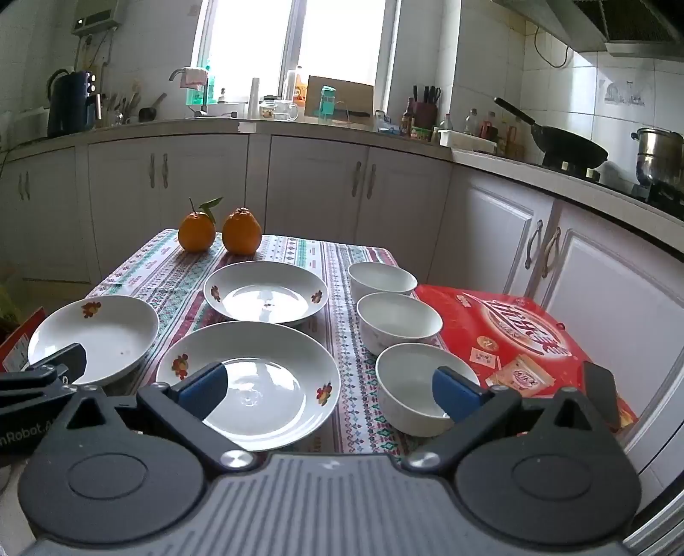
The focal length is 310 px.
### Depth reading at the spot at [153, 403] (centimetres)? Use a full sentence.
The depth of the spot at [153, 403] is 7.2 centimetres.

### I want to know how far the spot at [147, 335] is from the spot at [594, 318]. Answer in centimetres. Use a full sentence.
Measured in 3D, the distance from the spot at [147, 335] to the spot at [594, 318] is 83.7 centimetres.

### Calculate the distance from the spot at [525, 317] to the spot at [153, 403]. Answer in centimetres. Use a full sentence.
The direct distance between the spot at [525, 317] and the spot at [153, 403] works out to 65.9 centimetres.

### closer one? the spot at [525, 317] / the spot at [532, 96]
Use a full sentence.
Of the spot at [525, 317] and the spot at [532, 96], the camera is closer to the spot at [525, 317].

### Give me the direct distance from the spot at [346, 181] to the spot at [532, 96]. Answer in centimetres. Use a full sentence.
The straight-line distance between the spot at [346, 181] and the spot at [532, 96] is 115.8 centimetres.

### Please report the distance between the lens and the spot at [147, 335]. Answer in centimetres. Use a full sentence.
The camera's distance to the spot at [147, 335] comes out to 33.2 centimetres.

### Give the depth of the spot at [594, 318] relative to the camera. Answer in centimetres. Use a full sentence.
The z-distance from the camera to the spot at [594, 318] is 53.2 centimetres.

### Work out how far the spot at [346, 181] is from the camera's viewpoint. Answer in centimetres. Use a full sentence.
Judging by eye, the spot at [346, 181] is 120.4 centimetres from the camera.

